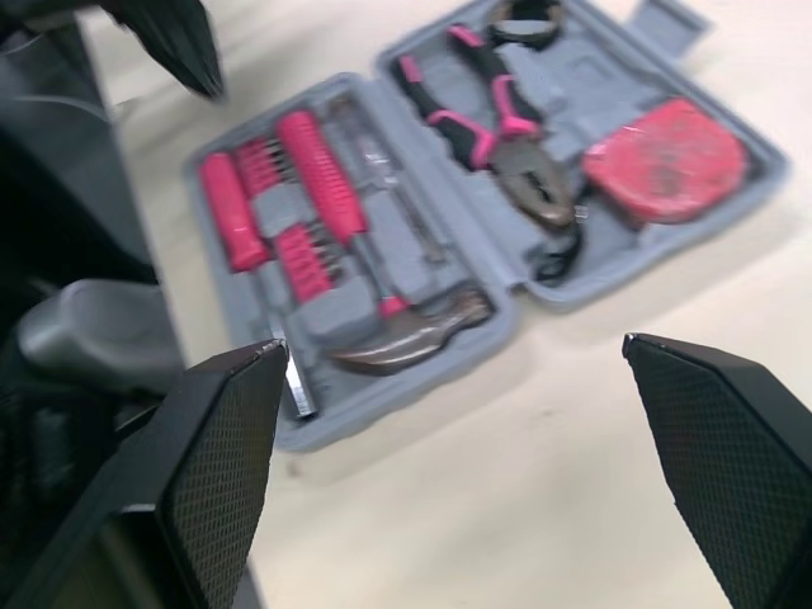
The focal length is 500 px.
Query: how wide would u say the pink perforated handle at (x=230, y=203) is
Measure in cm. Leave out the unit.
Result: 2.0
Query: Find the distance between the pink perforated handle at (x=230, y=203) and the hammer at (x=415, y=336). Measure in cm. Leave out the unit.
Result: 13.5
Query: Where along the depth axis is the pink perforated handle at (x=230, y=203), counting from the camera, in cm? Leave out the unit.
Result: 27.3
